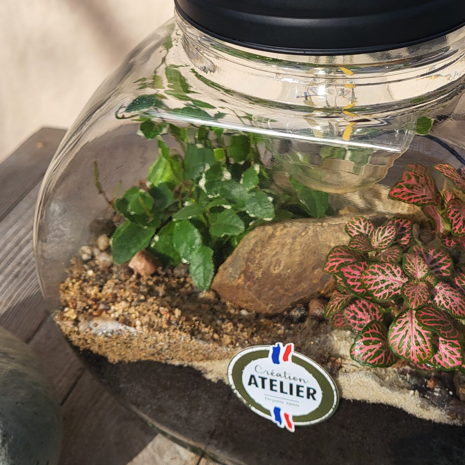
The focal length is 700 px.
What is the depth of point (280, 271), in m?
0.307
